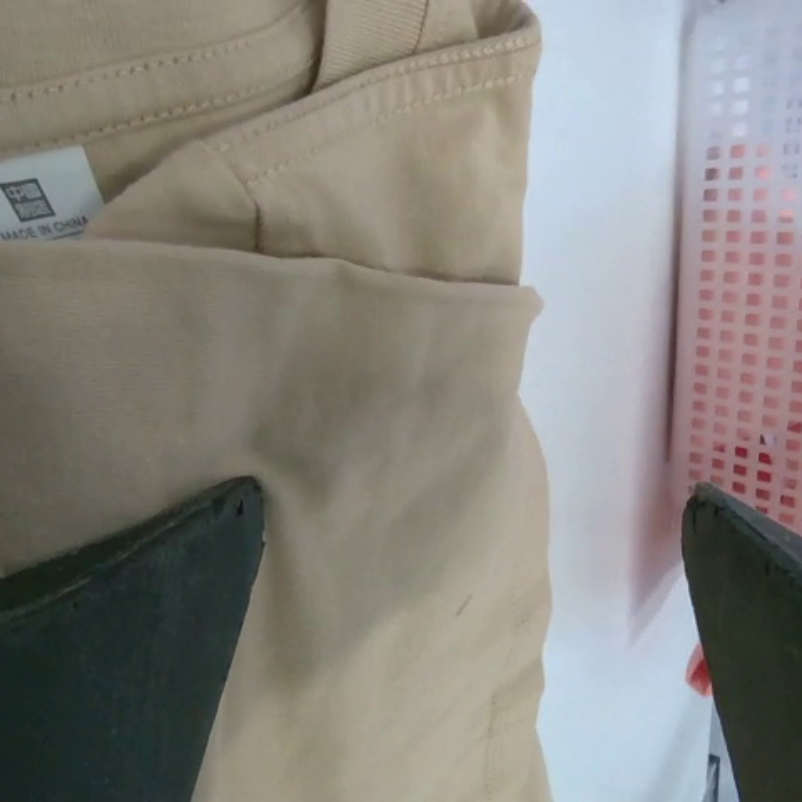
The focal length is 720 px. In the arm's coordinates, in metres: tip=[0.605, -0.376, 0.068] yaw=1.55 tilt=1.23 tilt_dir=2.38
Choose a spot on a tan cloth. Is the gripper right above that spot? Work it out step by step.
Tan cloth: pixel (209, 335)
Where the gripper would land: (354, 474)
Offset right in the picture ≈ -0.039 m
Offset up in the picture ≈ 0.032 m
Picture right, in the arm's axes = (cos(yaw), sin(yaw)) = (cos(1.55), sin(1.55)) = (0.021, 1.000)
Picture up, in the arm's axes = (-sin(yaw), cos(yaw)) = (-1.000, 0.021)
Move = offset right × picture right + offset up × picture up = -0.039 × (0.021, 1.000) + 0.032 × (-1.000, 0.021) = (-0.033, -0.038) m
New position = tip + move = (0.605, -0.376) + (-0.033, -0.038) = (0.572, -0.414) m
Length of the move = √((-0.033)² + (-0.038)²) = 0.050 m
Lined up (within 0.02 m)? 0.050 ≥ 0.02, so no
